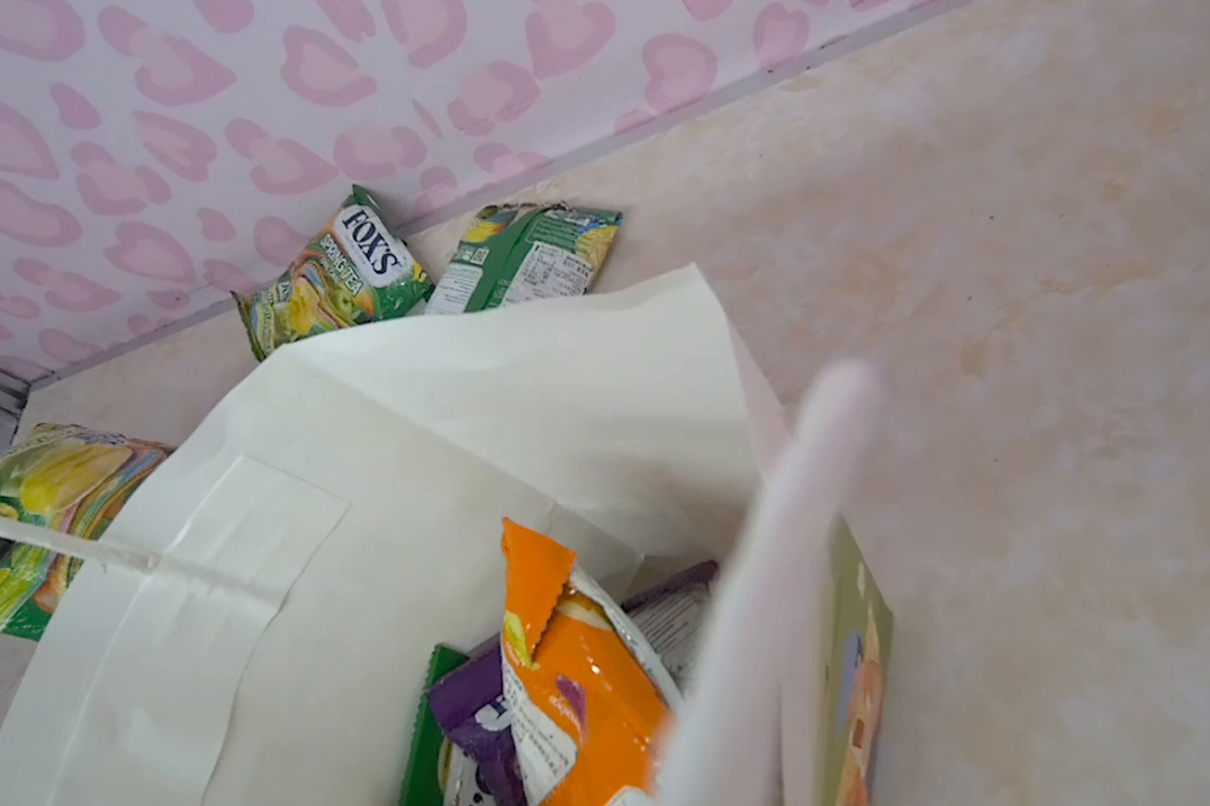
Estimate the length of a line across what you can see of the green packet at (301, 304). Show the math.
Real span ≈ 14.9 cm
Edges: (249, 341), (397, 237)
Span in the image = √((397 - 249)² + (341 - 237)²) = 181 px
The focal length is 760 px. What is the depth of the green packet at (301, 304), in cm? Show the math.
Depth = focal length × real span / span in the image = 760 × 14.9 / 181 = 62.6 cm
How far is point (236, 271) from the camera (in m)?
0.705
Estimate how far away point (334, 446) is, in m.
0.217
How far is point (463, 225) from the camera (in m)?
0.607
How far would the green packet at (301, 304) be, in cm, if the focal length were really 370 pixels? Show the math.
Depth = focal length × real span / span in the image = 370 × 14.9 / 181 = 30.5 cm
